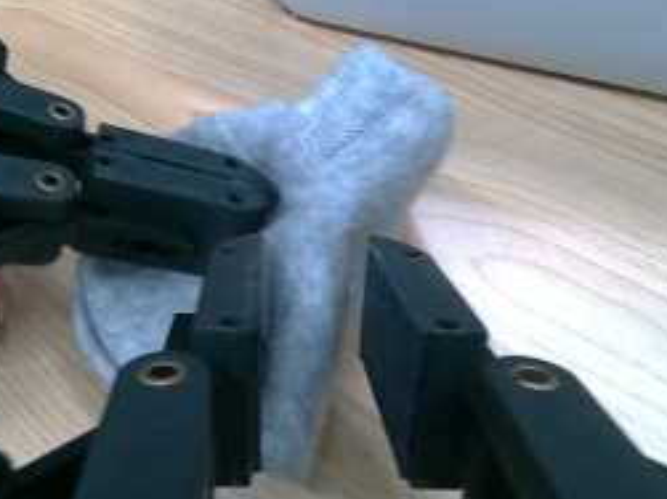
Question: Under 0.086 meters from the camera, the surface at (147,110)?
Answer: no

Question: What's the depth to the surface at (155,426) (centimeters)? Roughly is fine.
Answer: Its depth is about 6 centimeters.

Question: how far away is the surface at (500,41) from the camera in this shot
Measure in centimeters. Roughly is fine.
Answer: I'd estimate 17 centimeters.

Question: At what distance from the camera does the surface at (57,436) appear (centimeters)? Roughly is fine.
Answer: Maybe 13 centimeters.

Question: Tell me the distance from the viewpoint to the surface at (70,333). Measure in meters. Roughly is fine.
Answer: Somewhere near 0.14 meters.

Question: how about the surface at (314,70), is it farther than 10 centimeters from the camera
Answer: yes

